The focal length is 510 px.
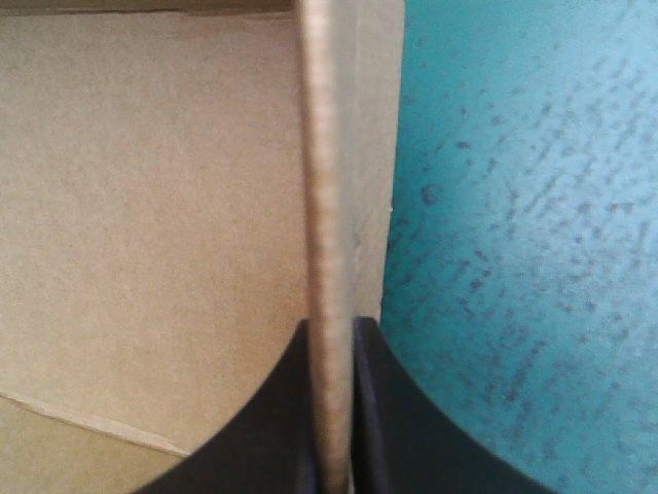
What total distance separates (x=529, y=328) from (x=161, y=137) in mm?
149

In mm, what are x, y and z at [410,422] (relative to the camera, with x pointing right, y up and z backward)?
(12, -30, -77)

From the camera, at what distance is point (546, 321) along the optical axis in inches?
7.44

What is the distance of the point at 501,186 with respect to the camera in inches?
7.94

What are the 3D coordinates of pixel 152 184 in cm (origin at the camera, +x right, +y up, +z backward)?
(-6.1, 1.3, -17.7)

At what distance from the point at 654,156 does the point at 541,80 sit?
1.96 inches

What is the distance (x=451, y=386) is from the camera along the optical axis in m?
0.197

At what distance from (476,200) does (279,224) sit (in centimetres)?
8.4

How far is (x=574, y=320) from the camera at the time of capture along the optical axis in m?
0.186

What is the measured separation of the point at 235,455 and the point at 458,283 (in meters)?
0.149

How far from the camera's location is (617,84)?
0.632ft

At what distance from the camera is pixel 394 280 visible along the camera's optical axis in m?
0.211

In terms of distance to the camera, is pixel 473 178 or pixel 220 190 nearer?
pixel 220 190

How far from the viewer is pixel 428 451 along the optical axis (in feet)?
0.226

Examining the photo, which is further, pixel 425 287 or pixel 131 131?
pixel 425 287

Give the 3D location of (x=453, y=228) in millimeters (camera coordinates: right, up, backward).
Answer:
(51, -2, -206)

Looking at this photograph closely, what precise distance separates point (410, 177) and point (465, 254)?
0.039 metres

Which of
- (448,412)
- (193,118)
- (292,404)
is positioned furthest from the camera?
(448,412)

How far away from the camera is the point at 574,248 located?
18.9cm

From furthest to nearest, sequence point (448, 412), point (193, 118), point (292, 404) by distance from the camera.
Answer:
point (448, 412) → point (193, 118) → point (292, 404)

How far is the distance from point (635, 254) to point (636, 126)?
47 mm

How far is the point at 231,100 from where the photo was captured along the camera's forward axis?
0.163 metres

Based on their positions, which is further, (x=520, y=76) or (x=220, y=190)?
(x=520, y=76)
